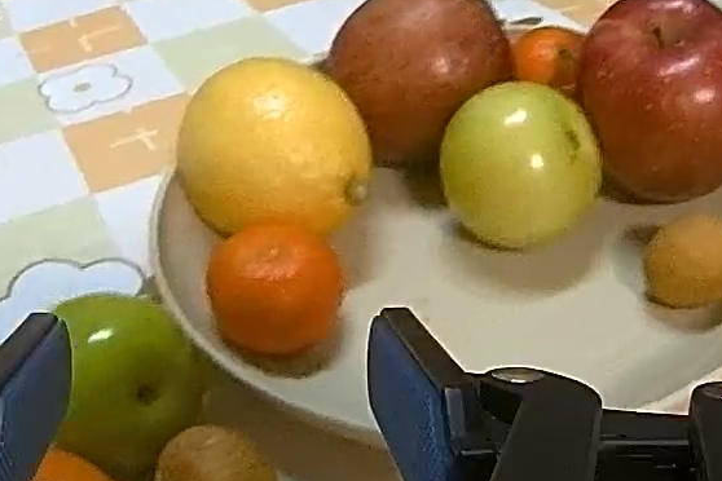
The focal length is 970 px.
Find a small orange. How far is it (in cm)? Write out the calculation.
Pixel: (274, 277)
Opposite edges: (206, 288), (343, 288)
Size in pixels = 343 - 206 = 137 px
Physical size ≈ 3.6 cm
Depth = focal length × physical size / size in pixels = 970 × 3.6 / 137 = 25.5 cm
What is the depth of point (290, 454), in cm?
23.1
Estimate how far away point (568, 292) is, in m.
0.257
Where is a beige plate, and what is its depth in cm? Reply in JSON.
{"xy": [562, 307], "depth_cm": 25.4}
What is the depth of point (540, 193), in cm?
25.4
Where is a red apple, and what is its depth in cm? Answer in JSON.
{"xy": [669, 73], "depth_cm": 25.1}
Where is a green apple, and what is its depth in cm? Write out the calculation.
Pixel: (137, 383)
Opposite edges: (128, 296), (130, 473)
Size in pixels = √((130 - 128)² + (473 - 296)²) = 177 px
Physical size ≈ 4.3 cm
Depth = focal length × physical size / size in pixels = 970 × 4.3 / 177 = 23.6 cm
